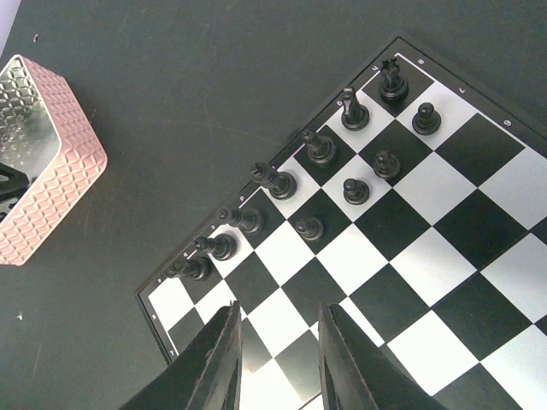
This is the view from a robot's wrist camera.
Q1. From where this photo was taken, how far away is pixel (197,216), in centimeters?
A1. around 27.8 cm

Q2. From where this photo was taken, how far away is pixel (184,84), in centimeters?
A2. around 31.4 cm

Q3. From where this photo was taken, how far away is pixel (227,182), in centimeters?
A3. around 27.1 cm

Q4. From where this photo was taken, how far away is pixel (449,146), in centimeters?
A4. around 19.1 cm

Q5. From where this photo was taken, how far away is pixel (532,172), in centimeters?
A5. around 17.1 cm

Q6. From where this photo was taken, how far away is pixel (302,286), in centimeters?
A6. around 21.2 cm

